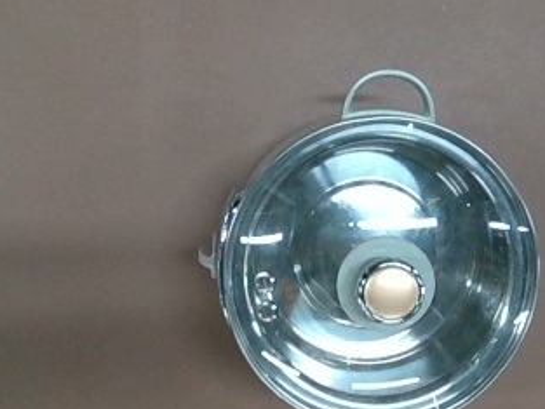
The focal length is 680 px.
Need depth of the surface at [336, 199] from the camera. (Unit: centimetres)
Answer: The surface at [336, 199] has a depth from the camera of 60.3cm.
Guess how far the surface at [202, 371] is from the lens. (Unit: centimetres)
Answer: Relative to the camera, the surface at [202, 371] sits at a depth of 65.1cm.
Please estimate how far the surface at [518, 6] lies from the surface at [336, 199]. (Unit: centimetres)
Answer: Measured point to point, the surface at [518, 6] and the surface at [336, 199] are 25.0cm apart.
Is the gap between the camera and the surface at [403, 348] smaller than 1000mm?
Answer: Yes
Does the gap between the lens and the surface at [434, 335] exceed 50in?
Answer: No
